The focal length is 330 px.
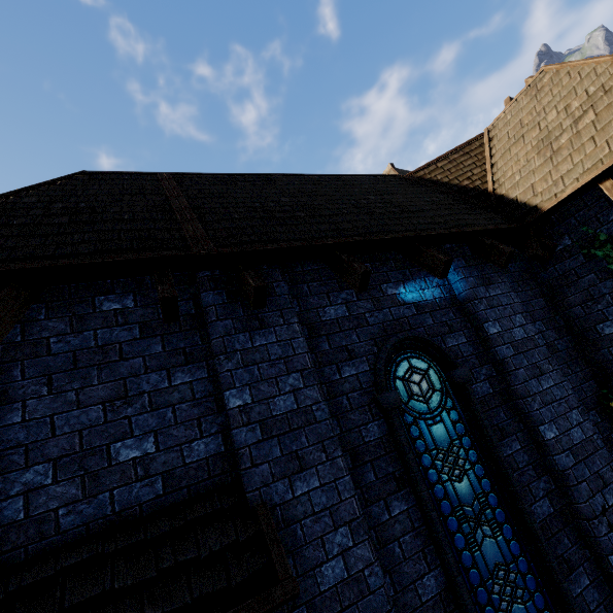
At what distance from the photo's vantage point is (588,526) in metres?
4.14

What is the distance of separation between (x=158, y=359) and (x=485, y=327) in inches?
176

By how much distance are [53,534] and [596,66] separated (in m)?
9.46

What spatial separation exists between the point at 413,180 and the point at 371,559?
7840 mm

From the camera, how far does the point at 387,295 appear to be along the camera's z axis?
15.8 feet

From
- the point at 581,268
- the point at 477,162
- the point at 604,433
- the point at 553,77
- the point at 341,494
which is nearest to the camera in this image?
the point at 341,494

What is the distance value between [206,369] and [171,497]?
118cm

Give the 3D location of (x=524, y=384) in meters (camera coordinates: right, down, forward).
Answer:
(3.02, 1.08, 4.67)

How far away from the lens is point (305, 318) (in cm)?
417

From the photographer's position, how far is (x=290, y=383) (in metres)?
3.53

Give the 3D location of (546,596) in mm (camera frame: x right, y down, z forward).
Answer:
(2648, 3198, 3762)

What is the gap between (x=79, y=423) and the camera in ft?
9.58

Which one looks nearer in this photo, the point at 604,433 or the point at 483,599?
the point at 483,599

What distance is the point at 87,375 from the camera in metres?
3.10

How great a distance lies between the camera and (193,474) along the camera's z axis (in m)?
3.06

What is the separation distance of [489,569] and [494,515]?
1.74ft

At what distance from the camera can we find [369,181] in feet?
25.2

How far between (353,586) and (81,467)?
2591mm

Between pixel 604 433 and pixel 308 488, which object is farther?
pixel 604 433

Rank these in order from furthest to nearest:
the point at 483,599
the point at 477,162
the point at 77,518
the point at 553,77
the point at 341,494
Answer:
the point at 477,162 → the point at 553,77 → the point at 483,599 → the point at 341,494 → the point at 77,518

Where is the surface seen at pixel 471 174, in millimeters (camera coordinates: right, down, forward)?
(3752, -3008, 7584)

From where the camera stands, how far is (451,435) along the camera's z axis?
13.8 ft

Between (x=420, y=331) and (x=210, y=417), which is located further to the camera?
(x=420, y=331)
